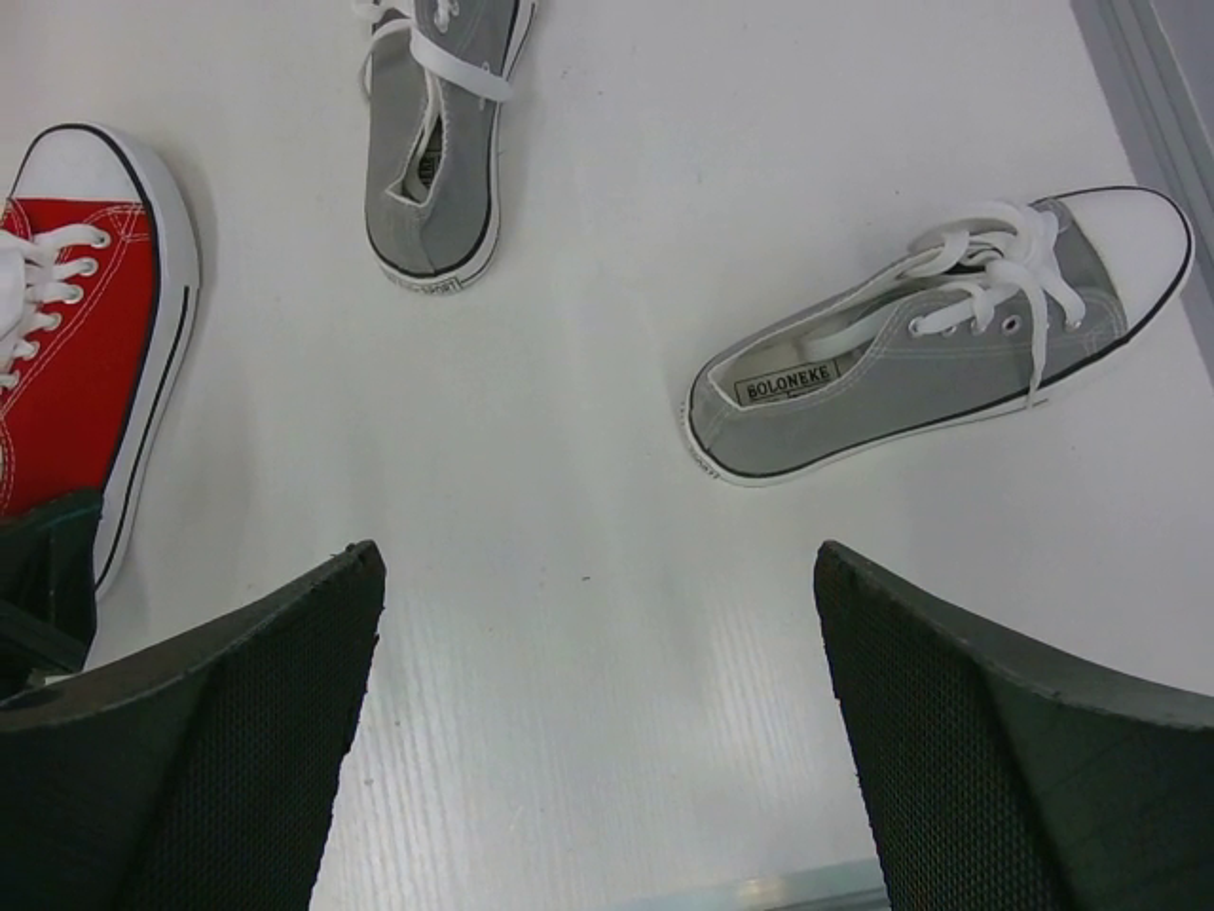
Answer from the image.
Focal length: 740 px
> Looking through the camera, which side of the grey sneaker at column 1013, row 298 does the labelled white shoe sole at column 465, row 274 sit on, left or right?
Left.
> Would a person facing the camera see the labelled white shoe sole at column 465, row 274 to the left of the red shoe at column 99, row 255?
Yes.
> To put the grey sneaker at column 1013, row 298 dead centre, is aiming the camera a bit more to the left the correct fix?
No.
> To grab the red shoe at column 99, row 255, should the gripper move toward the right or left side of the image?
Left.
